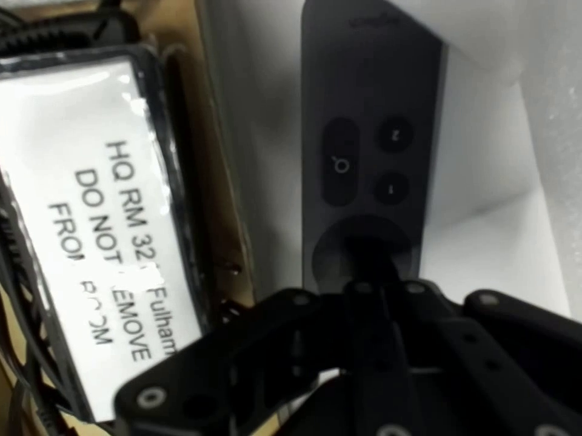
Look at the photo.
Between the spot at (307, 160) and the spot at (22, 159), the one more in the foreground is the spot at (22, 159).
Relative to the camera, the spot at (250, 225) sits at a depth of 17.0 centimetres.
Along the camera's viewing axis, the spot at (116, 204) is 11.4 centimetres out.
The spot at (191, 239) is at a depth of 12.2 centimetres.
